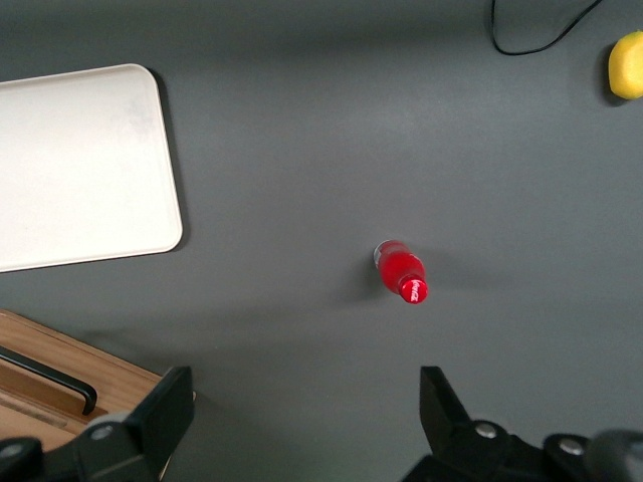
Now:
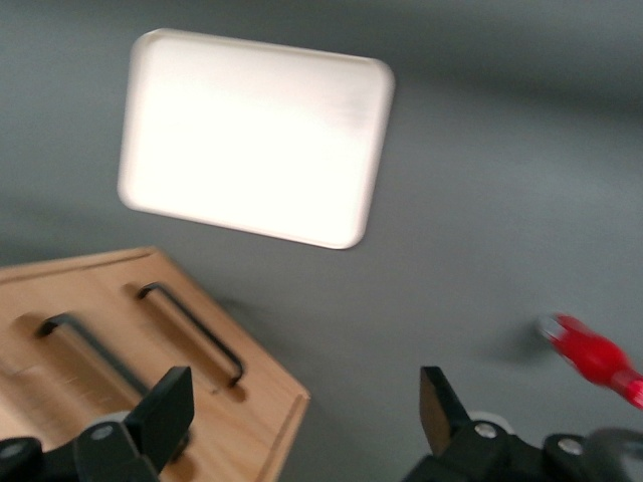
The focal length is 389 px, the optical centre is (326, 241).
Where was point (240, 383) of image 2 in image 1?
[99, 404]
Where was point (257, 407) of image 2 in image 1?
hidden
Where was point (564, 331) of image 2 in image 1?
[383, 256]
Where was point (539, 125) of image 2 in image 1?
[304, 76]
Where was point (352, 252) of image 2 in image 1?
[184, 248]
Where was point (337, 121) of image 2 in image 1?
[122, 131]
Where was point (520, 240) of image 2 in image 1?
[327, 186]
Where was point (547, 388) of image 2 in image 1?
[400, 311]
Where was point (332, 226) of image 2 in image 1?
[156, 231]
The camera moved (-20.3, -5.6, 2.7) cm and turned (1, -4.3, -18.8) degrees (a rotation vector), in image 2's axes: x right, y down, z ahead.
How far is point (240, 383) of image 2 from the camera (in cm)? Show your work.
Match in image 1: (99, 404)
Lens distortion: small
Without the rotation = (99, 404) rotated by (-1, 4.3, 18.8) degrees = (96, 330)
Shift in x = 96 - 240 = -144 px
Pixels from centre = 96 - 326 = -230 px
Depth = (focal length × move right - pixels from centre × move ahead) / shift = (389 × (-20.3) - (-230) × 2.7) / (-144) = (-7896.7 - (-621)) / (-144) = -7275.7 / (-144) = 50.5 cm
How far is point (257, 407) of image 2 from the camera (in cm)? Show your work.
Match in image 1: hidden, so can't triangulate
Depth by eye ≈ 49.4 cm
